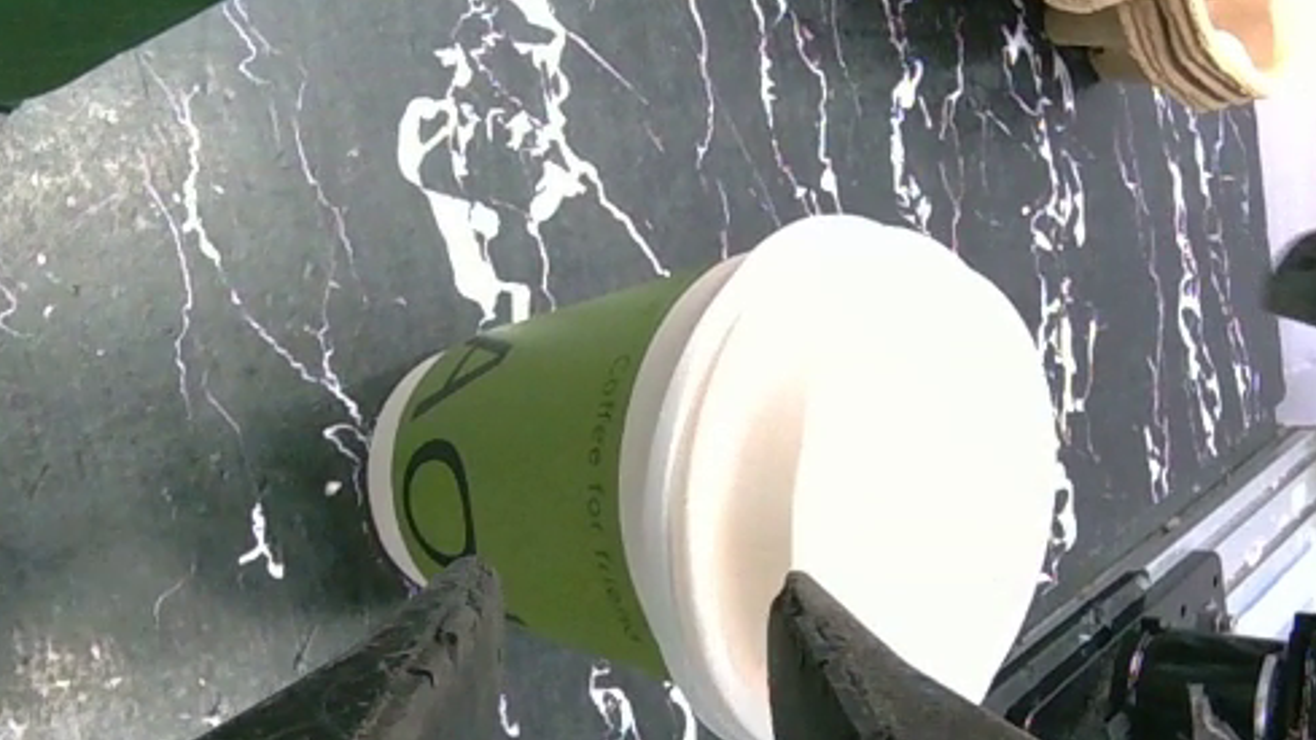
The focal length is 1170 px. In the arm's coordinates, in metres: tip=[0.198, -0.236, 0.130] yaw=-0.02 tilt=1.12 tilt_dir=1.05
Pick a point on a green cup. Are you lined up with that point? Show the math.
Green cup: at (566, 485)
Going straight down, the gripper lands at: (226, 555)
Error right in the picture ≈ 0.021 m
Error up in the picture ≈ 0.013 m
Picture right, in the arm's axes = (cos(yaw), sin(yaw)) = (cos(-0.02), sin(-0.02)) = (1.000, -0.020)
Picture up, in the arm's axes = (-sin(yaw), cos(yaw)) = (0.020, 1.000)
Move = error right * picture right + error up * picture up = 0.021 * (1.000, -0.020) + 0.013 * (0.020, 1.000) = (0.021, 0.013) m
New position = tip + move = (0.198, -0.236) + (0.021, 0.013) = (0.219, -0.223) m
Distance to move = sqrt(0.021^2 + 0.013^2) = 0.025 m
Lined up (within 0.02 m)? 0.025 >= 0.02, so no
